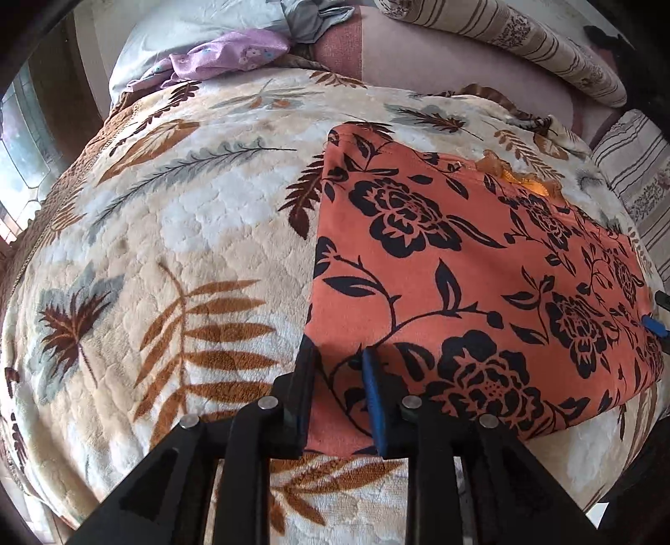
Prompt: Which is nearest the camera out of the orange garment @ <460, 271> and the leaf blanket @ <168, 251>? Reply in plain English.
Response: The orange garment, it seems.

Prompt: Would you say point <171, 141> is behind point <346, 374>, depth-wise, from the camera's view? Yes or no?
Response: Yes.

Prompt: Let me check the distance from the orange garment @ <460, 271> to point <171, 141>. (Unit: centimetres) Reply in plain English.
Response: It comes to 36.5 centimeters.

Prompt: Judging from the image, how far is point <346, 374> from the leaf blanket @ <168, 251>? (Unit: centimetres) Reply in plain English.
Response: Just about 15.8 centimeters.

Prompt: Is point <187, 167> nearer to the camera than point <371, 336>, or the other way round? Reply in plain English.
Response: Should be point <371, 336>.

